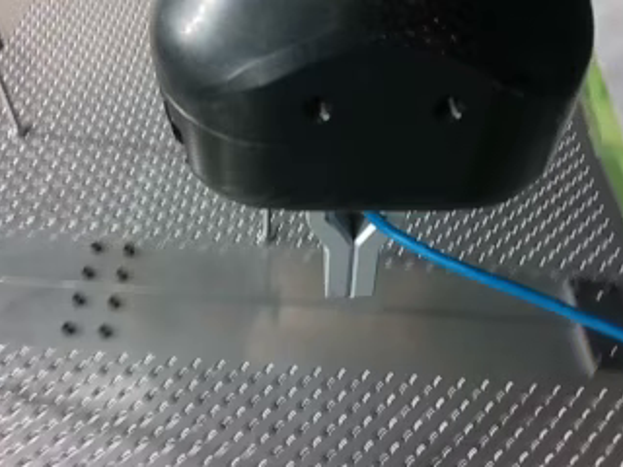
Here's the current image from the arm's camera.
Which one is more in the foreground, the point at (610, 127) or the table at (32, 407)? The table at (32, 407).
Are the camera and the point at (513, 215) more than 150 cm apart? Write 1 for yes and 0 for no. 0
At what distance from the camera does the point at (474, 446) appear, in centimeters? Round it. Approximately 46 cm.
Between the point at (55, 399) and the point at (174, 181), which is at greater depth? The point at (174, 181).
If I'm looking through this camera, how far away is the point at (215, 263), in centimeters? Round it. Approximately 55 cm.
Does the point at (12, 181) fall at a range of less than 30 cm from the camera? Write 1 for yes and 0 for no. 0
